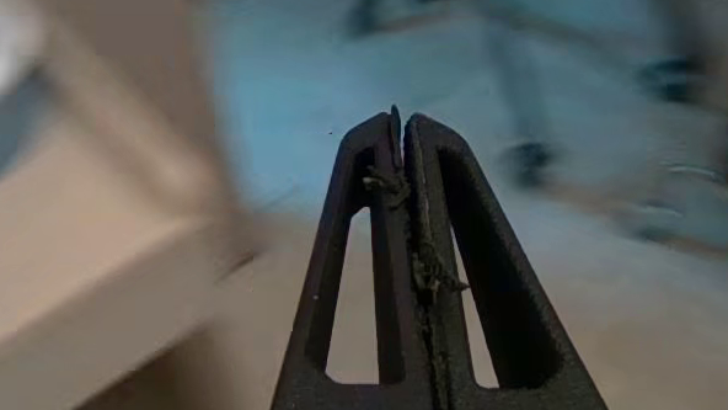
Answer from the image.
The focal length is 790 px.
viewer distance to the point at <652, 387> (m): 1.5
distance from camera to the point at <646, 149> (m): 1.9
camera depth of the point at <159, 390> (m): 1.0
the point at <83, 156> camera range (m): 0.5
measured depth of the point at <137, 408> (m): 1.0
distance from camera to the point at <429, 101> (m): 2.0
distance the point at <646, 149> to the point at <652, 387> (m): 0.6
